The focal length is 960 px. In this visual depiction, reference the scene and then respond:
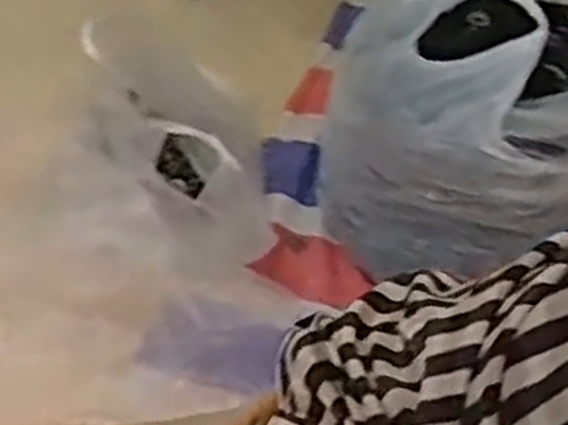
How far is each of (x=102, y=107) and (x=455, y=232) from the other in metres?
0.375

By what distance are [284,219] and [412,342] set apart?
0.696 m

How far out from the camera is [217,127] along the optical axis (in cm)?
104.2

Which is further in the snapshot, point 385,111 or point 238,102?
point 238,102

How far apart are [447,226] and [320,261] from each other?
15.5 cm

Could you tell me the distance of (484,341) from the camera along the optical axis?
340 mm

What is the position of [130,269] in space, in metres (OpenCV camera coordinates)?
(-0.154, 0.057, 0.948)

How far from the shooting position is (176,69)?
1007mm

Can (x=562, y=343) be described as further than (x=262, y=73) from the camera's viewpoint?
No

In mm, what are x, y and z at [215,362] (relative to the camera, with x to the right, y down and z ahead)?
(-66, 146, 924)

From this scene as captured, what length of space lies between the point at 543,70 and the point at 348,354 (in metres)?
0.519

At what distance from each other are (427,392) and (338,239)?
676mm

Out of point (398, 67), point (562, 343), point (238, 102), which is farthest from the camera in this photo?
point (238, 102)

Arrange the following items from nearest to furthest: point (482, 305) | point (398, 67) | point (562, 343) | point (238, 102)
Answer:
point (562, 343) < point (482, 305) < point (398, 67) < point (238, 102)

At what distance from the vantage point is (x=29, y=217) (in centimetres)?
99.2

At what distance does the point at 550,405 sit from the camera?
0.981 feet

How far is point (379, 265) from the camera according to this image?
1.004 meters

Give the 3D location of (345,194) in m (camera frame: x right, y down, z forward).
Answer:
(0.062, -0.018, 0.976)

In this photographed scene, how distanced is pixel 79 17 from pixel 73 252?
0.539 meters

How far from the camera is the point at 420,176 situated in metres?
0.879

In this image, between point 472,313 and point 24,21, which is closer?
point 472,313

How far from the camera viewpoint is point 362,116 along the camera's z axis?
0.884 meters

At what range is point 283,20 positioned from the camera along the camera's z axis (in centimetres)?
129.7
